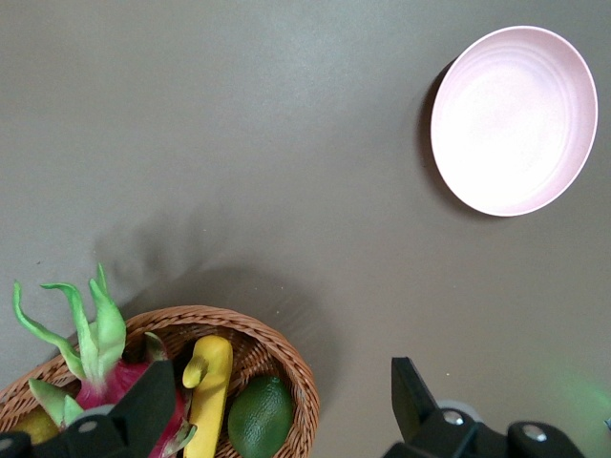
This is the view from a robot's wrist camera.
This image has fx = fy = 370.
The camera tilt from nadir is 14°.
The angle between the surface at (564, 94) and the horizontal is 21°.
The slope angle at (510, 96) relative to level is 0°.
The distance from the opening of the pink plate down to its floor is 1.9 cm.
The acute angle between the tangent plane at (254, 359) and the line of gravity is 88°.
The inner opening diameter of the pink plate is 18.7 cm.
